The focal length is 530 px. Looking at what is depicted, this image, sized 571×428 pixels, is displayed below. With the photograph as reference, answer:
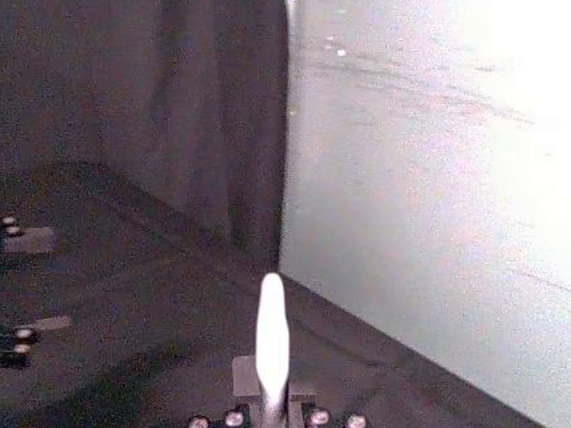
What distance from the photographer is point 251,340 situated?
46.9 centimetres

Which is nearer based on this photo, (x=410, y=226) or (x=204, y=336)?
(x=204, y=336)

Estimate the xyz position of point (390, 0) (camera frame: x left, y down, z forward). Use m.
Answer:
(-0.142, -0.291, 0.709)

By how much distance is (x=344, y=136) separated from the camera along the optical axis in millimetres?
831

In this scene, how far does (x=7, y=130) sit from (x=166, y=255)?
14.01 inches

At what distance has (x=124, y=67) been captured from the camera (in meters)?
0.772

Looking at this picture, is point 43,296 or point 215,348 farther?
point 43,296

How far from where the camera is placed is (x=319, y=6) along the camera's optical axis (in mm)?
789

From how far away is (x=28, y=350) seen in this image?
30.2 centimetres

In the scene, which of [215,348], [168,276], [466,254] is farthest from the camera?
[466,254]

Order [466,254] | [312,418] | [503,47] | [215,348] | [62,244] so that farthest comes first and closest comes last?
[466,254] > [503,47] > [62,244] > [215,348] > [312,418]

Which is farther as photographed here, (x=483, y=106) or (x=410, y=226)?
(x=410, y=226)

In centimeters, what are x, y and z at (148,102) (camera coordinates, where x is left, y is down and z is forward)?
(21.8, -17.9, 81.2)

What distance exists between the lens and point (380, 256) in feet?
2.798

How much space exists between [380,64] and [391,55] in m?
0.022

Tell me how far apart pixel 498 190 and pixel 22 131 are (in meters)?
0.670

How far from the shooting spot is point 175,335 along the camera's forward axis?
0.466 meters

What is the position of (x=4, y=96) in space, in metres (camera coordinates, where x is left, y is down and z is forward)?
(0.402, -0.168, 0.706)

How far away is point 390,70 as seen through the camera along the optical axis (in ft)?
2.433

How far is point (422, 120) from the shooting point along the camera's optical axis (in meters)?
0.733

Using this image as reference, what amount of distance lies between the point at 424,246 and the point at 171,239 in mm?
381

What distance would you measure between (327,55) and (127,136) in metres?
0.343

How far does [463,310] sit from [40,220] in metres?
0.590
